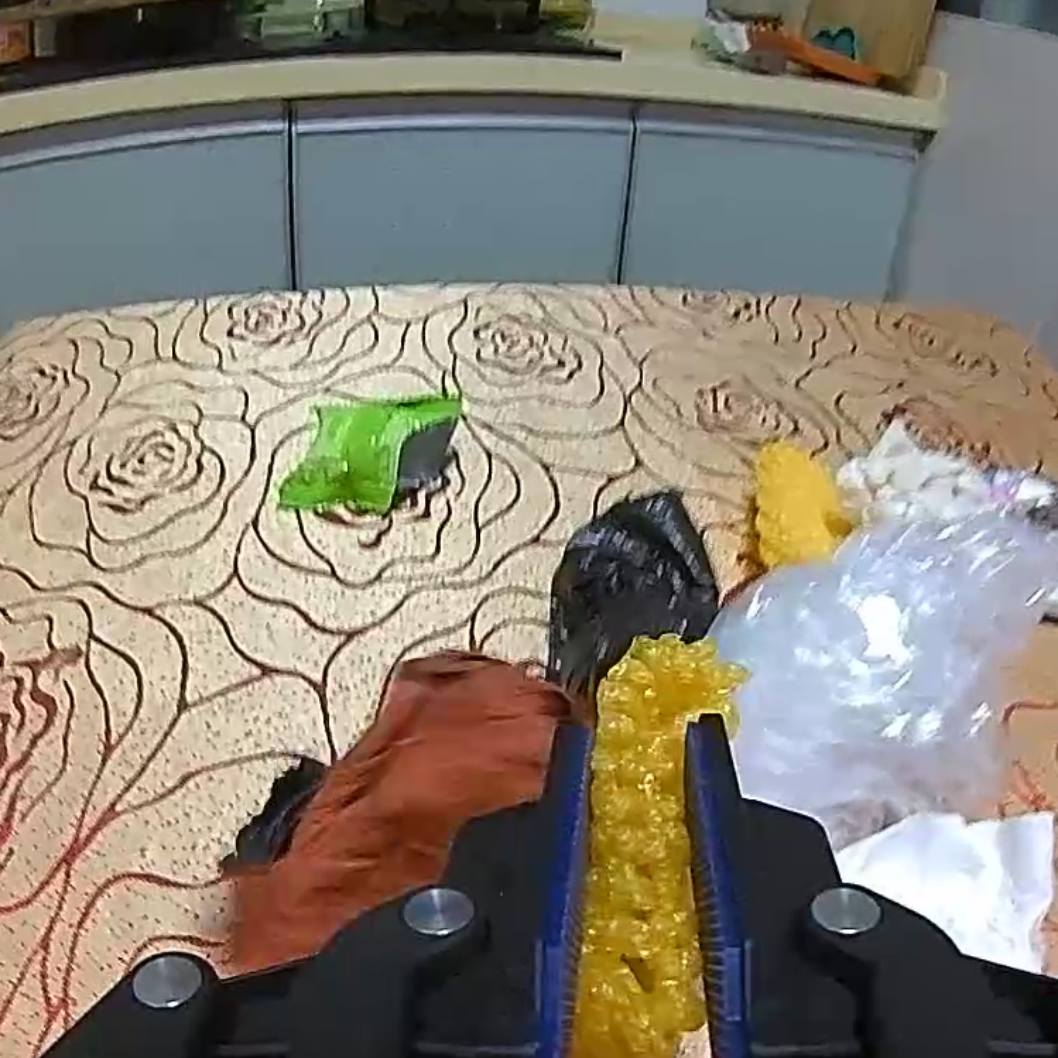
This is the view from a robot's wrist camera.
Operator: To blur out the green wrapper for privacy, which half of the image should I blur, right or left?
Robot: Left
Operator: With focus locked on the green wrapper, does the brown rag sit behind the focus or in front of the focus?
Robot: In front of the focus
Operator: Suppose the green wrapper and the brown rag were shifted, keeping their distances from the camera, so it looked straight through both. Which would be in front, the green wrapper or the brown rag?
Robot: The brown rag
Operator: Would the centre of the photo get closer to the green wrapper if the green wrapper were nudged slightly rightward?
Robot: Yes
